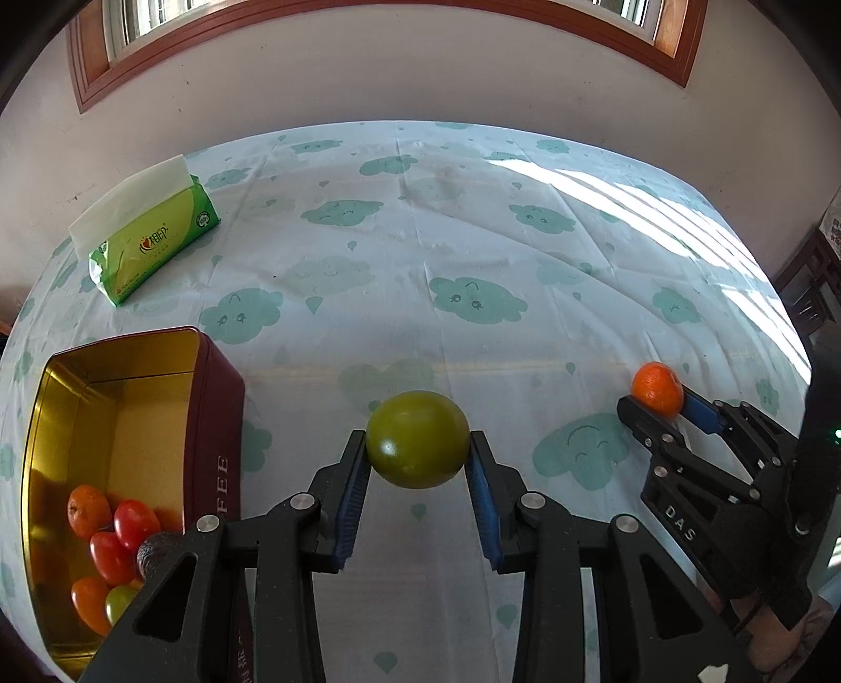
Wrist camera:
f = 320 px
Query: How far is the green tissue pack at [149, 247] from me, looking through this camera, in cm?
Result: Approximately 19.8 centimetres.
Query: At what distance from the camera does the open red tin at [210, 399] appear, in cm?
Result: Approximately 13.0 centimetres.
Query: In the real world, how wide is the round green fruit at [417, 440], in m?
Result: Approximately 0.034 metres.
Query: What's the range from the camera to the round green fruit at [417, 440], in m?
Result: Approximately 0.097 metres.
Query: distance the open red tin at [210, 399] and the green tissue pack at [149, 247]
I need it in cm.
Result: Approximately 19.1 centimetres.
